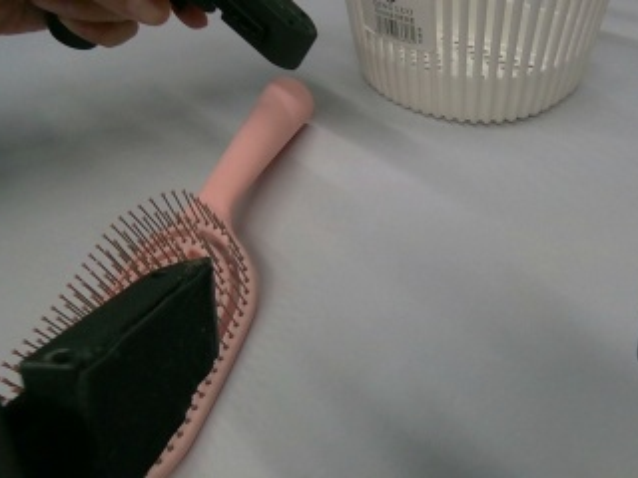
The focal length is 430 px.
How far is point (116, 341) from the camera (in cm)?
6.2
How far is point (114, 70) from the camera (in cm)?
34.2
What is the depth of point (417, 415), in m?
0.152
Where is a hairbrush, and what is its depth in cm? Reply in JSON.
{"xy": [214, 234], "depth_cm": 19.2}
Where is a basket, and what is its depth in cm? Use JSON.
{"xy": [481, 48], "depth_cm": 21.0}
